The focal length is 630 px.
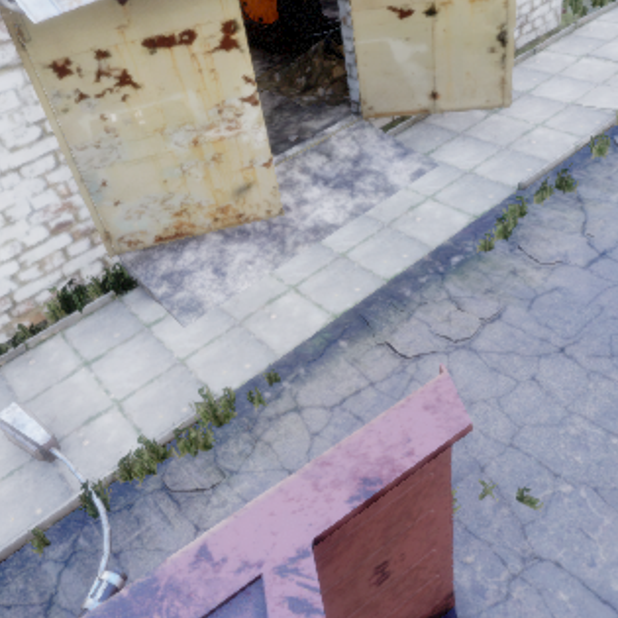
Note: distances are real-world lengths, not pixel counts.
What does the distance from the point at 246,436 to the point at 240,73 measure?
4.88 meters

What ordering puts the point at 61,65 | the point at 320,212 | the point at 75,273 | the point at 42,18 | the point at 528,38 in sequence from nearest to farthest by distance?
the point at 42,18
the point at 61,65
the point at 75,273
the point at 320,212
the point at 528,38

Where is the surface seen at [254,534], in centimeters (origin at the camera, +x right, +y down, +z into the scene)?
(-28, 109, 311)

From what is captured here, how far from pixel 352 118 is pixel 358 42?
5.08ft

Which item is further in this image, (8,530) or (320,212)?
(320,212)

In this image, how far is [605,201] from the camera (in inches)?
385

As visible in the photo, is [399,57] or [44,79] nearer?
[44,79]

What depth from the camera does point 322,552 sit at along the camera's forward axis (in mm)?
3832

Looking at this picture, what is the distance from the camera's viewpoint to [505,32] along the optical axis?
10695 millimetres

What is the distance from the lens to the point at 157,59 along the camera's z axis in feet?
26.8

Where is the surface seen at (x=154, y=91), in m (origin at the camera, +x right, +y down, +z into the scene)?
(-2.16, -3.02, 8.44)

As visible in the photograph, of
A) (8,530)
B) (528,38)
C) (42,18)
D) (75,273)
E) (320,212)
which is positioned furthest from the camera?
(528,38)

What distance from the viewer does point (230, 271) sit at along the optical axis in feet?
32.1

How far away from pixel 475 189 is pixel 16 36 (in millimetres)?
7252

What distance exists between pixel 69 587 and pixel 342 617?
3.41 m

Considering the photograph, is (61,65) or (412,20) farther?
(412,20)

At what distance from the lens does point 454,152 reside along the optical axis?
11.5 m

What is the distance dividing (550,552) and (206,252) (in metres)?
6.43

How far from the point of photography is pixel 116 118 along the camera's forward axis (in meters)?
8.60

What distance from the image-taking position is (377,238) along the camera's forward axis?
9973mm

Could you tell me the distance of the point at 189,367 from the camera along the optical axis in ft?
27.8

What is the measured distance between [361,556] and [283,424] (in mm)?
3469

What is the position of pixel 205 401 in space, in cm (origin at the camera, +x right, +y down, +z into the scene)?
(-128, 110, 761)
